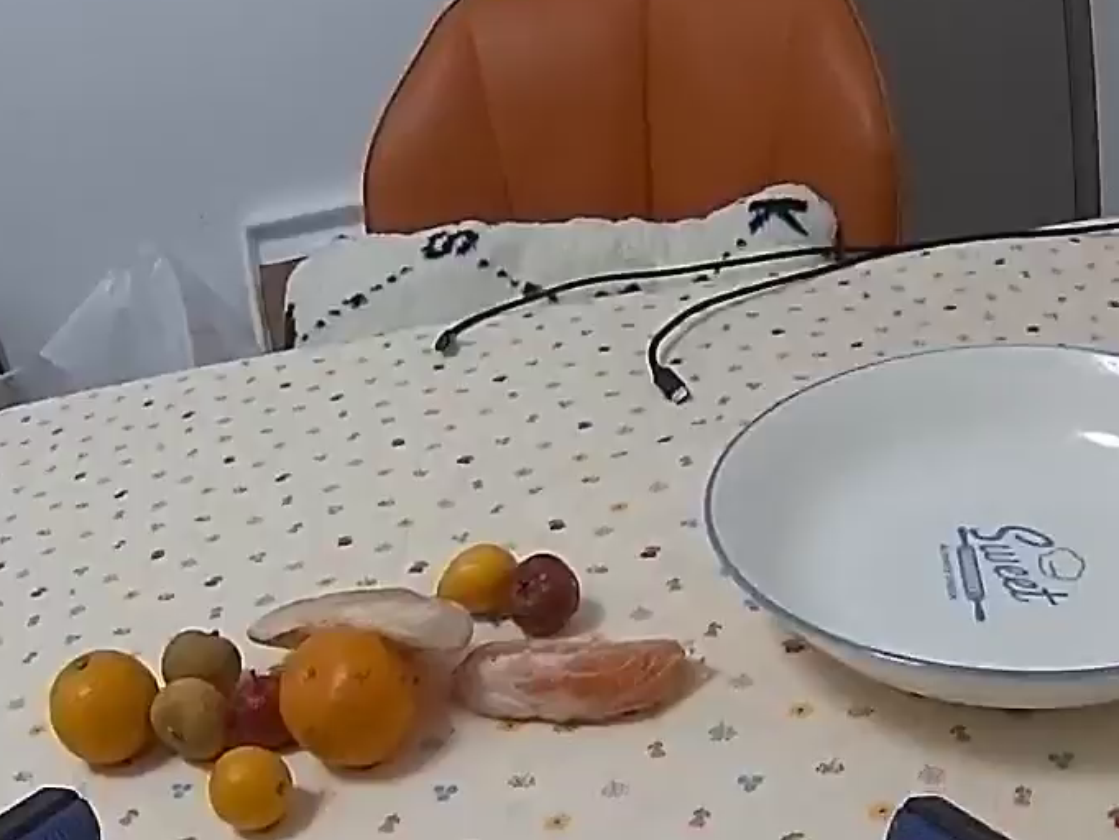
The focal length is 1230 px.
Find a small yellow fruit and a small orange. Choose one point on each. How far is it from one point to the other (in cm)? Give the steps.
Small yellow fruit: at (253, 784), depth ≈ 35.2 cm
Small orange: at (345, 687), depth ≈ 36.3 cm
Difference across the image ≈ 3.9 cm
Depth difference = 36.3 − 35.2 = 1.1 cm
Distance = √(difference across the image² + depth difference²) = √(3.9² + 1.1²) = 4.1 cm
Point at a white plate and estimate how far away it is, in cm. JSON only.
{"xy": [1021, 525], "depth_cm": 40.6}
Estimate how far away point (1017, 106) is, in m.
1.75
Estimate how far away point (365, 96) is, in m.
1.83
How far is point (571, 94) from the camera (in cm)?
104.5
